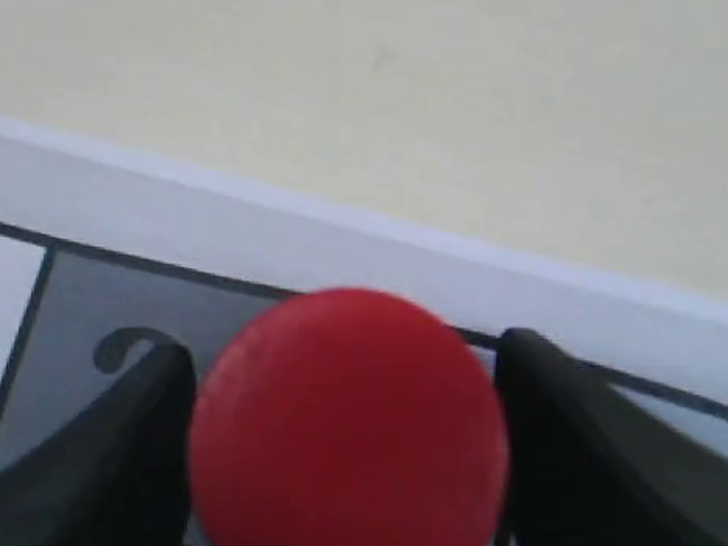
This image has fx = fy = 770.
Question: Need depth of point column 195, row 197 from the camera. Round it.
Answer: 6 in

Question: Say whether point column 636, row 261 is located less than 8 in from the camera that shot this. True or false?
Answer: True

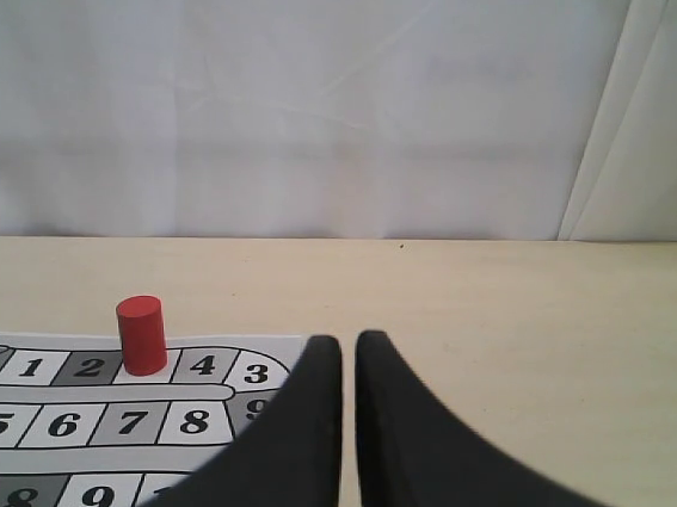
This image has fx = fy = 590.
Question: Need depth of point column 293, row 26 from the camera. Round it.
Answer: 24 in

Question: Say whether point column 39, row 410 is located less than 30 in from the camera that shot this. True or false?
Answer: True

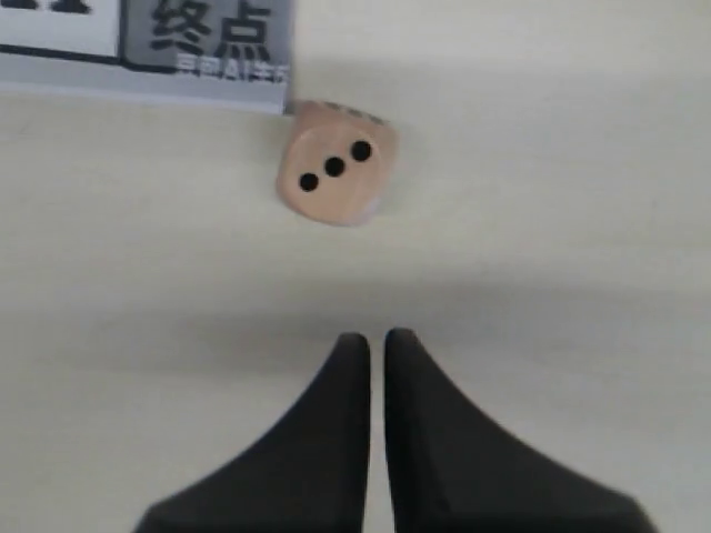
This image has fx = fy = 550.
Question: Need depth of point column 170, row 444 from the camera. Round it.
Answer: 8 in

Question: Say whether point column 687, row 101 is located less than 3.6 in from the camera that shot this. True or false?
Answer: False

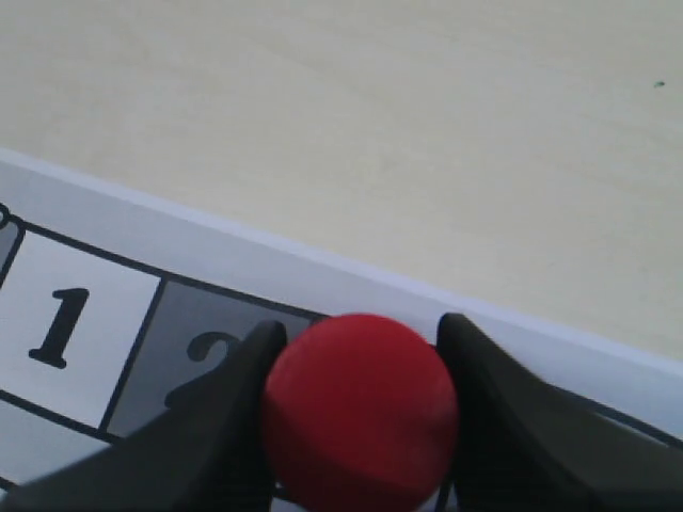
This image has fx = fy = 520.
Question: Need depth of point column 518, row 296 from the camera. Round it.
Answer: 6 in

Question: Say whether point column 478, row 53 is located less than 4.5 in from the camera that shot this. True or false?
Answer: False

